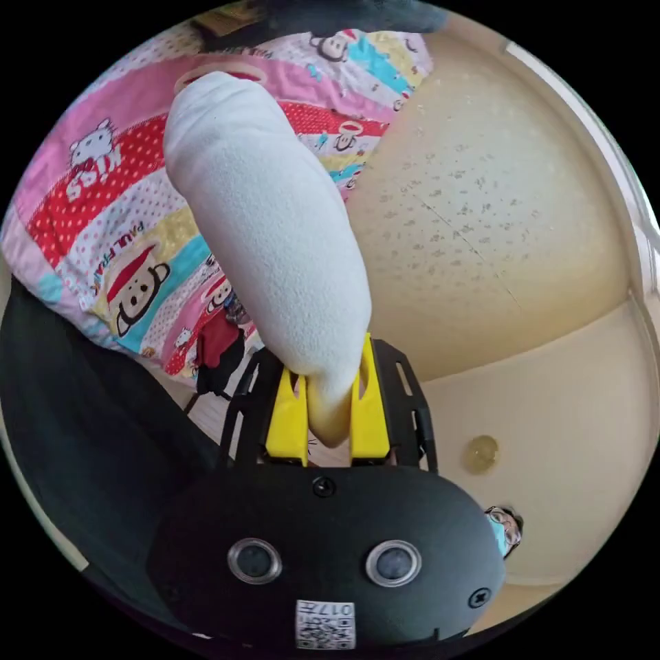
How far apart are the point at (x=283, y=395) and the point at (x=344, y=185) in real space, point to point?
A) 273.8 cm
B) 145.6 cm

B

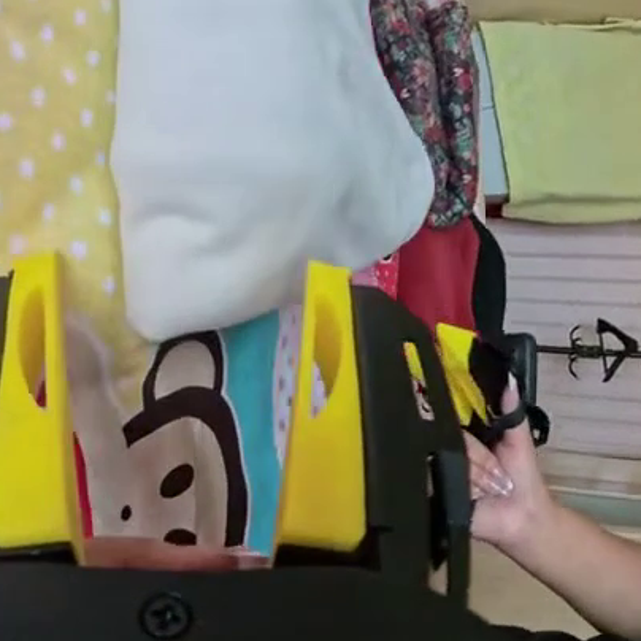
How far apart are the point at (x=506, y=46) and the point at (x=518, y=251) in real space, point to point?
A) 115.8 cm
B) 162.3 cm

A

